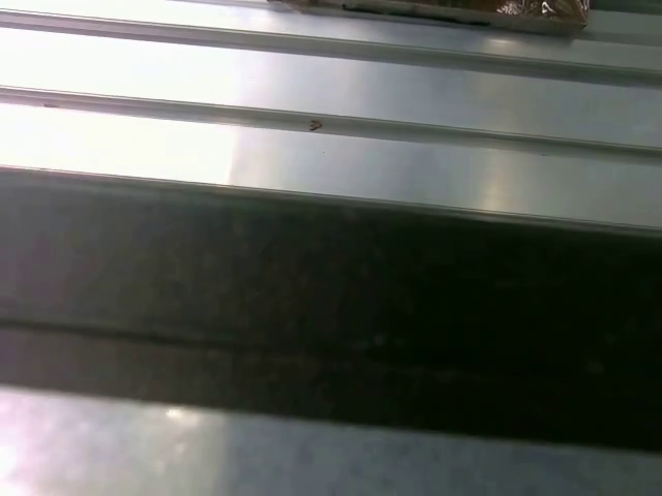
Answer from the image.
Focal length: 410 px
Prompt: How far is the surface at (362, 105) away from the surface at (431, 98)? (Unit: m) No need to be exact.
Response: ~0.03 meters

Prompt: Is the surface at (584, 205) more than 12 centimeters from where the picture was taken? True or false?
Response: True

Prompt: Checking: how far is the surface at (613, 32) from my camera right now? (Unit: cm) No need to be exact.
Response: ~21 centimeters

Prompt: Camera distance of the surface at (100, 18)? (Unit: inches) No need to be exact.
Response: ~8 inches

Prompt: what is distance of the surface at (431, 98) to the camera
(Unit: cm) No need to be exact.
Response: ~20 centimeters

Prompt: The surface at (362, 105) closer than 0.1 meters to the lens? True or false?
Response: False

